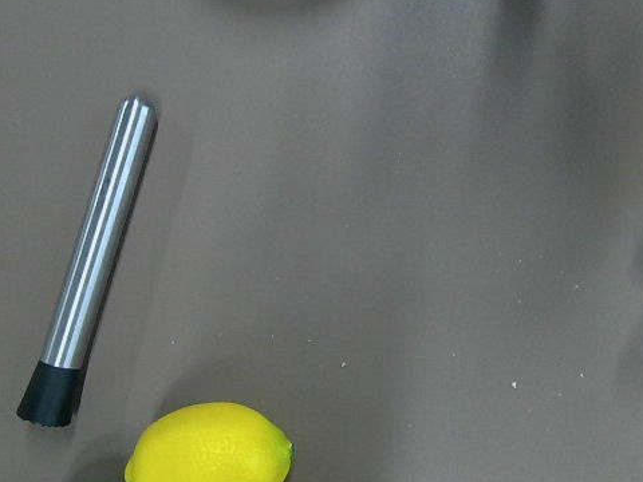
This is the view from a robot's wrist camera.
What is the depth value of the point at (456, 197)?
approximately 0.372 meters
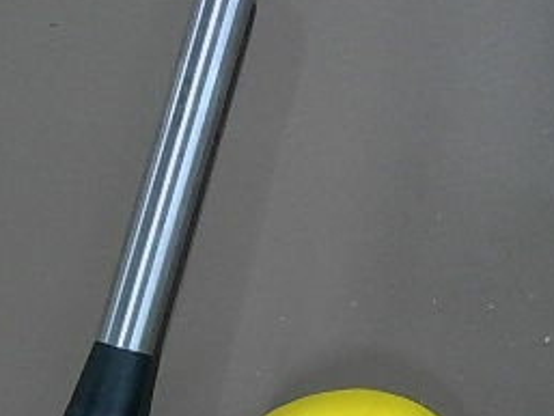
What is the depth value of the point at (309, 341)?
approximately 0.410 meters
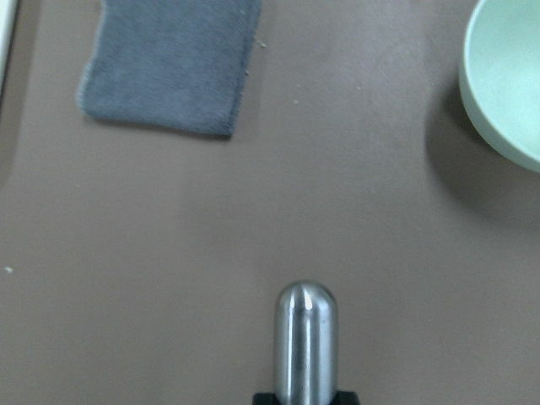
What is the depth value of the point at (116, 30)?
approximately 0.309 meters
